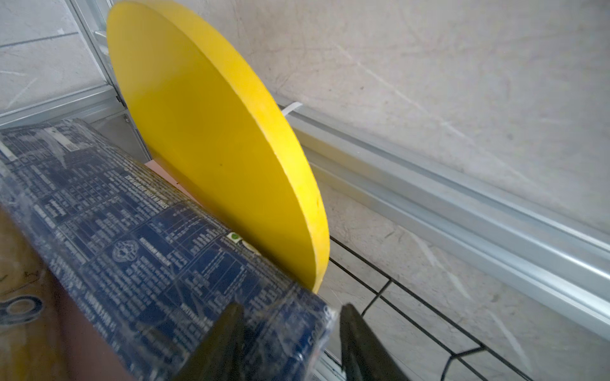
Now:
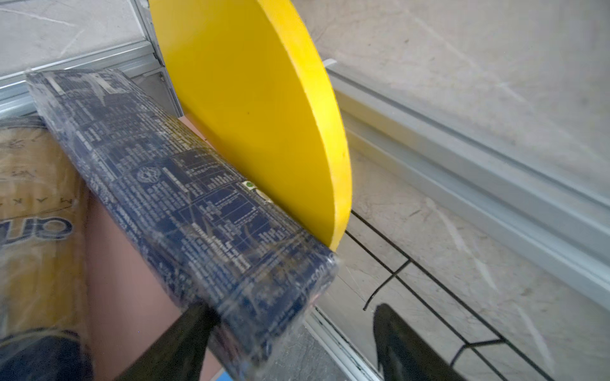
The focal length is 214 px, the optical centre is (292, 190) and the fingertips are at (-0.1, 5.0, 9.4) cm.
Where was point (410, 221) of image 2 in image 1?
[386, 242]
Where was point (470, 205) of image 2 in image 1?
[435, 230]
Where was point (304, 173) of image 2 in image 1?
[282, 222]
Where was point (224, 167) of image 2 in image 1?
[206, 220]
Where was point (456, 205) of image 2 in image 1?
[423, 229]
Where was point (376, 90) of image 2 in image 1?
[340, 129]
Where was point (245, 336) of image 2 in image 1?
out of view
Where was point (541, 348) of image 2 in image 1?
[516, 349]
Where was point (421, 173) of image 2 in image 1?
[390, 204]
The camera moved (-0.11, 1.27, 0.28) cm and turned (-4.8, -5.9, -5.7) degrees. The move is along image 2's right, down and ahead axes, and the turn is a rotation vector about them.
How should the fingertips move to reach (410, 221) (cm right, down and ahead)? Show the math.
Same point in image 1: (386, 242)
Lens distortion: small, but non-square pixels can throw off triangulation
Depth ~ 18.6 cm
Right of the camera = (x - centre x) * depth / focal length = (410 - 292) * 18.6 / 214 = 10.3 cm
Down from the camera = (y - centre y) * depth / focal length = (221 - 190) * 18.6 / 214 = 2.7 cm
From the fingertips = (right, down, depth) - fingertips = (10.3, 2.7, 18.6) - (-0.1, 5.0, 9.4) = (10.4, -2.3, 9.2) cm
Between the fingers? no
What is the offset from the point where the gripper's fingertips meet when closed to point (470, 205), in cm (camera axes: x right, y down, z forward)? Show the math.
Same point in image 1: (435, 230)
Lens distortion: small
Corrected for the turn = (435, 230) rotated by (4.8, 5.9, 5.7) degrees = (462, 230)
Disparity in y = 230 - 205 = 25 px
Pixels from centre = 230 - 190 = 40 px
Depth = (focal length * move down - pixels from centre * move ahead) / disparity = (214 * 1.27 - 40 * 0.28) / 25 = (271.78 - 11.2) / 25 = 260.58 / 25 = 10.4 cm
Right of the camera = (x - centre x) * depth / focal length = (470 - 292) * 10.4 / 214 = 8.7 cm
Down from the camera = (y - centre y) * depth / focal length = (205 - 190) * 10.4 / 214 = 0.7 cm
From the fingertips = (right, down, depth) - fingertips = (8.7, 0.7, 10.4) - (-0.1, 5.0, 9.4) = (8.8, -4.3, 1.0) cm
Between the fingers? no
